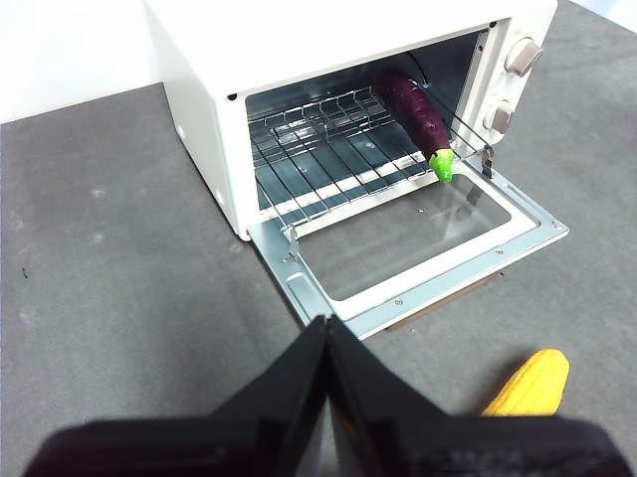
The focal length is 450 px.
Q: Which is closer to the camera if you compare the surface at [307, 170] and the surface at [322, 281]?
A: surface at [322, 281]
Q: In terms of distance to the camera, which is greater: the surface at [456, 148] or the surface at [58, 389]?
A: surface at [456, 148]
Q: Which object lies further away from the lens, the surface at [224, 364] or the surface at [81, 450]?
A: surface at [224, 364]
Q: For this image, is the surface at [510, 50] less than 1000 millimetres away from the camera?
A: Yes.
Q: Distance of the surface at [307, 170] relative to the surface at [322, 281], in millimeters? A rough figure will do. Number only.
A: 150
